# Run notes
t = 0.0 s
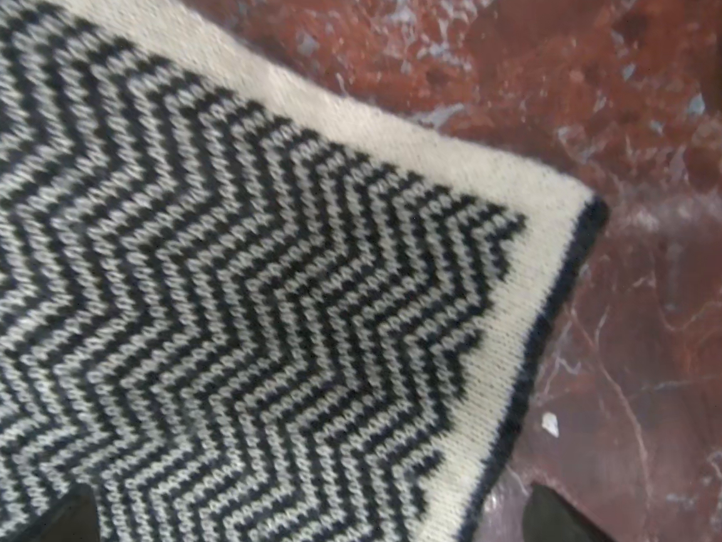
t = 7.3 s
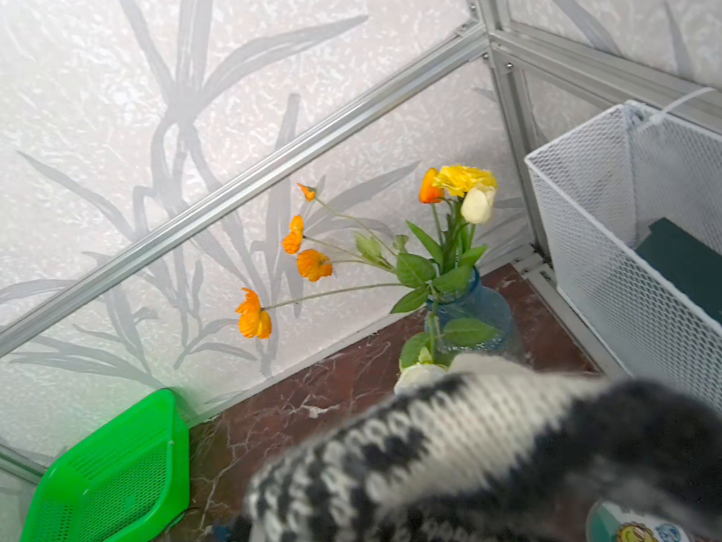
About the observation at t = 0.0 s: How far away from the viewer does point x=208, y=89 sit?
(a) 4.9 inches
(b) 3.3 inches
(a)
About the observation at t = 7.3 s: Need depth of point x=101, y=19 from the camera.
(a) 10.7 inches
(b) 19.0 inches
(b)
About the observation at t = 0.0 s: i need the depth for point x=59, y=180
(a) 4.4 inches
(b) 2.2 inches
(a)
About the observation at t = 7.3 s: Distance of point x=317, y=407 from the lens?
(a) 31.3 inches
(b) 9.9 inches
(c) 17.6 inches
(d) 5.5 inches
(a)
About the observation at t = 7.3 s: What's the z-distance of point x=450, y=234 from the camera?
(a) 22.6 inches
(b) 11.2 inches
(a)
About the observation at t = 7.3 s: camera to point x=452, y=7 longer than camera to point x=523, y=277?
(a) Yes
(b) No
(b)
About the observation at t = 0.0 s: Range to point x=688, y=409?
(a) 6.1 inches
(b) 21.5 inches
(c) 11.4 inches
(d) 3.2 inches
(a)
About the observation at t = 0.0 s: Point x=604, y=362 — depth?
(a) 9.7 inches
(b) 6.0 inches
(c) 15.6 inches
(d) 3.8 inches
(b)
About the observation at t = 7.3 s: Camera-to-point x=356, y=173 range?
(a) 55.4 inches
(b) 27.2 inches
(b)
